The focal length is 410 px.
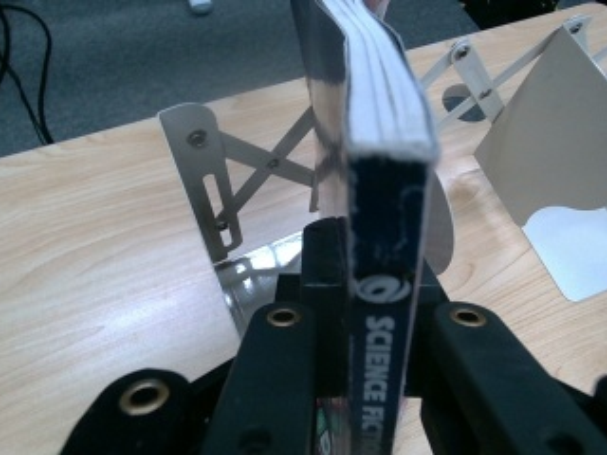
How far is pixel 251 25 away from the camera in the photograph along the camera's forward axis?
1.36 meters

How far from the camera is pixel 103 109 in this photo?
3.904ft

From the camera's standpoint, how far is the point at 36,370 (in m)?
0.28

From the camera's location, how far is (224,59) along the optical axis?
1290mm

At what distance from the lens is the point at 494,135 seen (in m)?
0.32

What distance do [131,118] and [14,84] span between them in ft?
1.24

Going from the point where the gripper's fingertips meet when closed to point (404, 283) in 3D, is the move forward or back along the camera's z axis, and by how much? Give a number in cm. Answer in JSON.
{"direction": "back", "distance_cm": 5.9}

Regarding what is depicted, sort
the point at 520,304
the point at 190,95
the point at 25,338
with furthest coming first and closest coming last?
the point at 190,95
the point at 520,304
the point at 25,338

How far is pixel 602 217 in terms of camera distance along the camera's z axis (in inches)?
13.87

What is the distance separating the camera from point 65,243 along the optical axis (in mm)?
326

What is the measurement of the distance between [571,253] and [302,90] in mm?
282

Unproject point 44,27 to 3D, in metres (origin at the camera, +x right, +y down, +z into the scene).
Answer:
(-0.823, -0.637, 1.317)

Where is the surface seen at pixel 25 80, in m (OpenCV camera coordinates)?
(-0.822, -0.435, 1.226)

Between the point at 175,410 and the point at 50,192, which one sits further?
the point at 50,192

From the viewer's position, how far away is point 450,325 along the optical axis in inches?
2.81

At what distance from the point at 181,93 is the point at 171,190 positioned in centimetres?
97.8

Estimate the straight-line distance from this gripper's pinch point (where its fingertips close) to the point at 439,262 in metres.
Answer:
0.12

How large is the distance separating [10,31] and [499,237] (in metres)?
1.59

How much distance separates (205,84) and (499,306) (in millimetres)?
1141

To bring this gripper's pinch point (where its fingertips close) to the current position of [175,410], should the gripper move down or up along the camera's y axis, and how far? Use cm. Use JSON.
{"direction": "down", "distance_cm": 1.7}

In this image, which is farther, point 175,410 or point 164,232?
point 164,232

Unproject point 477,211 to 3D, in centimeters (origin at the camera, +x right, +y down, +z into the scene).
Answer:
(15.0, -1.4, 35.3)

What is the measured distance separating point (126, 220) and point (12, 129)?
3.533 feet

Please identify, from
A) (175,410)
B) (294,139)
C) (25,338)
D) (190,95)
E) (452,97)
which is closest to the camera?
(175,410)

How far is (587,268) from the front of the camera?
0.33 metres

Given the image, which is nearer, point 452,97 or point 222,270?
point 222,270

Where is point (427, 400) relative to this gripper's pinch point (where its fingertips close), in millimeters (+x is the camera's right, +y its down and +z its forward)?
(11, 25, -37)
